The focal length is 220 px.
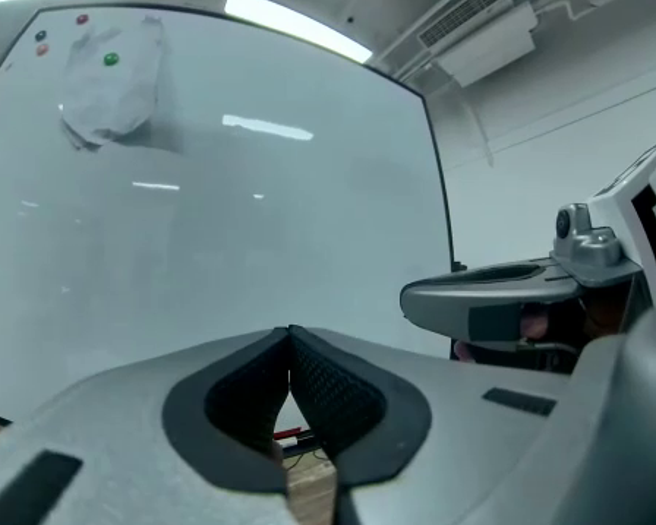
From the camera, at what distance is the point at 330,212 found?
417 millimetres

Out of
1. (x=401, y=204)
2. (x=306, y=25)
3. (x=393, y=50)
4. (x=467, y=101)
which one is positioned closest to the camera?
(x=401, y=204)

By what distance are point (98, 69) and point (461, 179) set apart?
2803 millimetres

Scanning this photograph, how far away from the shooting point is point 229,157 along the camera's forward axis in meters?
0.31

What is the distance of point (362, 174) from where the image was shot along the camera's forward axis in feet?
1.53

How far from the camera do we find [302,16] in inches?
38.63

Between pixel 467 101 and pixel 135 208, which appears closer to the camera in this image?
pixel 135 208

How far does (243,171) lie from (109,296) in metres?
0.29

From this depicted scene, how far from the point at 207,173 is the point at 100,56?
34.6cm

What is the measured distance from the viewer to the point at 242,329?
0.33m

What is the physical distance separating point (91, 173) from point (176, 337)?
0.29 metres

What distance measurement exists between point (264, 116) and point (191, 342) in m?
0.42

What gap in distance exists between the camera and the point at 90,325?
0.21 m

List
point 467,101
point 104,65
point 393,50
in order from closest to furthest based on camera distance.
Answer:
point 104,65, point 393,50, point 467,101

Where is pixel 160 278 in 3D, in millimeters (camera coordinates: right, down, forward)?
(-236, 33, 263)

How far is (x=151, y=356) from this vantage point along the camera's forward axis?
0.836ft

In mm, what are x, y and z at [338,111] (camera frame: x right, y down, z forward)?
(39, -343, 441)

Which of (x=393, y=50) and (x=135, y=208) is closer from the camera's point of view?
(x=135, y=208)

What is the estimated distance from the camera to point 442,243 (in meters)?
0.62

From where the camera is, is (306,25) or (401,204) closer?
(401,204)

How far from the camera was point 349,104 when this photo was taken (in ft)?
1.51

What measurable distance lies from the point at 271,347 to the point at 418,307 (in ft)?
0.32

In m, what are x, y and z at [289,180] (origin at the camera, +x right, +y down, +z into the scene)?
(-0.067, -0.146, 0.372)
